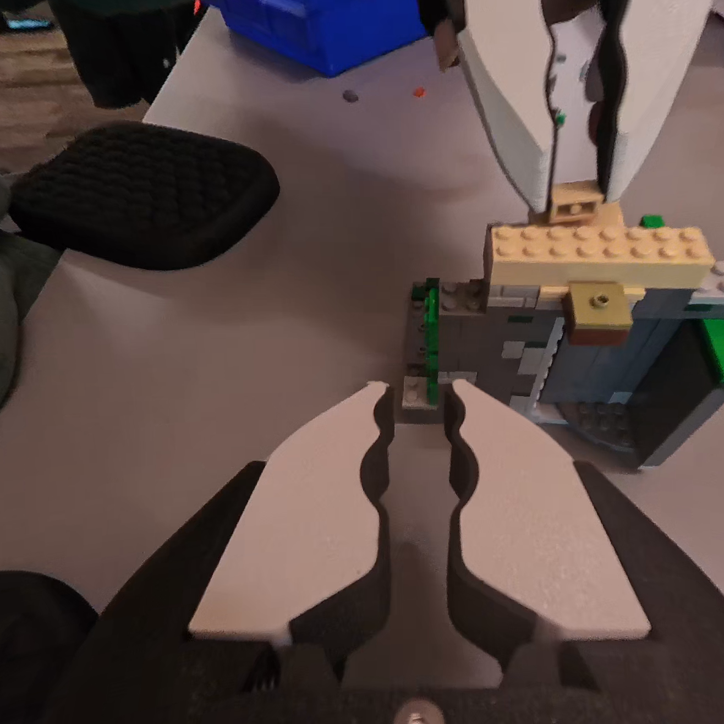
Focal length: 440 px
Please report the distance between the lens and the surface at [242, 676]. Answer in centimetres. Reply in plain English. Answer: The camera sees the surface at [242, 676] at a depth of 5.6 cm.
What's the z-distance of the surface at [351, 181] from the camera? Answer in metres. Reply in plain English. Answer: The distance between the lens and the surface at [351, 181] is 0.350 m.
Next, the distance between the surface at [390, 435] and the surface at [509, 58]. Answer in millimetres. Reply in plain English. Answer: The distance from the surface at [390, 435] to the surface at [509, 58] is 113 mm.
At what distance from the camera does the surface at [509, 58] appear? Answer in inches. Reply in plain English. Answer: From the lens, the surface at [509, 58] is about 5.3 in away.
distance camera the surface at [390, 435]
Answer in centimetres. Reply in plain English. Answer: Measured from the camera, the surface at [390, 435] is 11.9 cm away.
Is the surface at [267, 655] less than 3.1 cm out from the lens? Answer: No
